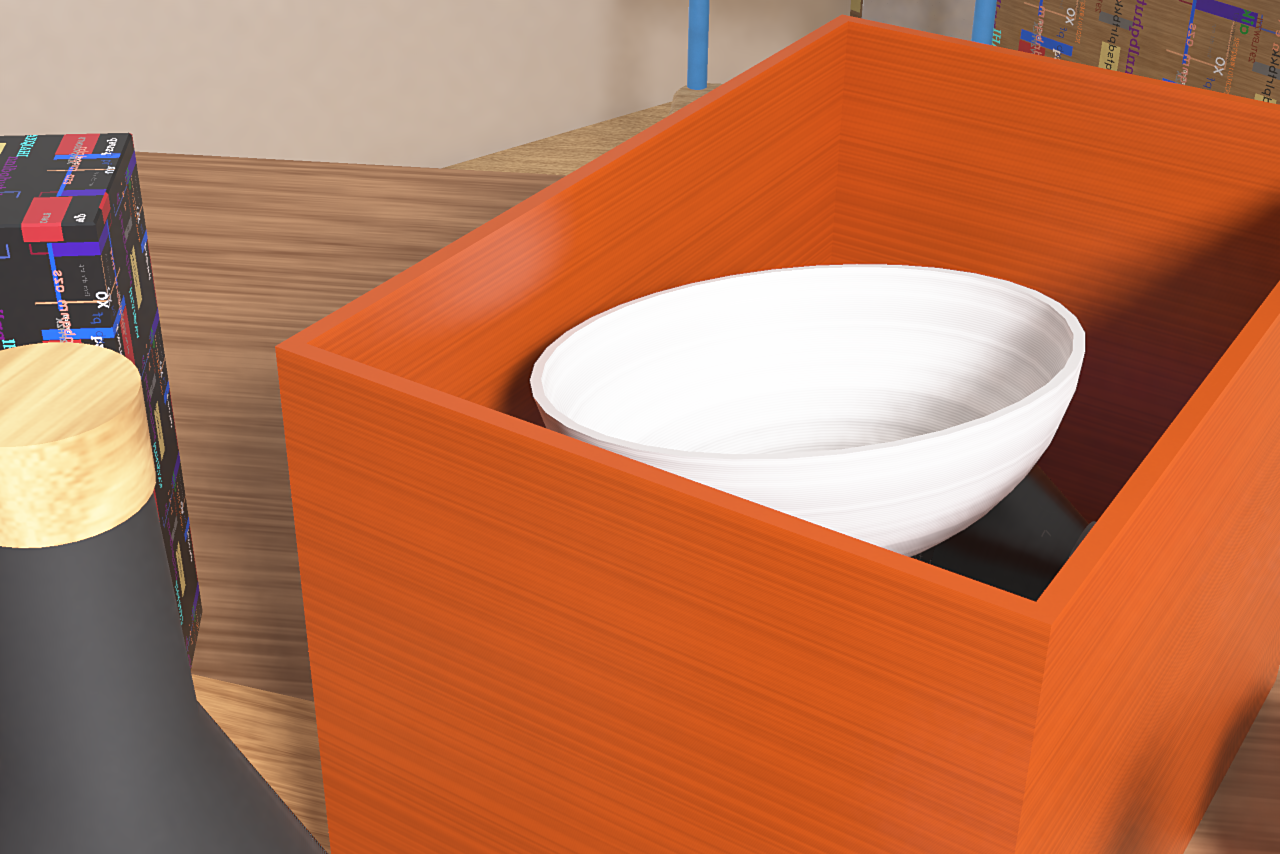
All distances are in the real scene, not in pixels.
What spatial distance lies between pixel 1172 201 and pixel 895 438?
0.505ft

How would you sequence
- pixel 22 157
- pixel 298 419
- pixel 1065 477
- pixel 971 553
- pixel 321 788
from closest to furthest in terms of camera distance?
pixel 298 419 → pixel 971 553 → pixel 22 157 → pixel 321 788 → pixel 1065 477

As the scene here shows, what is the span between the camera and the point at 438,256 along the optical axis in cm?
48.1

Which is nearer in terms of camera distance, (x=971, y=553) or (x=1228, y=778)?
(x=971, y=553)

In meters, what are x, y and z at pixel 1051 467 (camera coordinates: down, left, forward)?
(0.015, -0.157, 0.684)

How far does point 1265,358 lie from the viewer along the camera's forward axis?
1.506 ft

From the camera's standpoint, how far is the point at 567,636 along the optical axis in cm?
42.6

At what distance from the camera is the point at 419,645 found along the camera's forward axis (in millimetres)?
459

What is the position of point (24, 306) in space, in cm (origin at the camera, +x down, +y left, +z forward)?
(-3.7, 18.9, 55.3)

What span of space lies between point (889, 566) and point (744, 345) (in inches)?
7.74

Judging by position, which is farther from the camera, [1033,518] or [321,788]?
[321,788]

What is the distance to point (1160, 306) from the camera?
63.0 cm

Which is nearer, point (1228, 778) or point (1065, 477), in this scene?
point (1228, 778)

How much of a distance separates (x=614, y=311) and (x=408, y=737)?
0.139 metres

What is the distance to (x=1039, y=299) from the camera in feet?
1.642

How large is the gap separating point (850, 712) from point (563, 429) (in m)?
0.112

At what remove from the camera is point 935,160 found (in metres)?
0.653

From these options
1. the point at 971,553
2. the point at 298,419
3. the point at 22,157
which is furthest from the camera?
the point at 22,157

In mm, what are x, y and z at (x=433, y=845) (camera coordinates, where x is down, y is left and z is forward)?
(115, 57, 495)

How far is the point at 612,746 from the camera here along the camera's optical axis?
434mm

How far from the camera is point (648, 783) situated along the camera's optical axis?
43.3 centimetres

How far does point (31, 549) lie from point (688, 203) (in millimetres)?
355

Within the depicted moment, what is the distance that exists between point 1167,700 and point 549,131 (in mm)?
3113
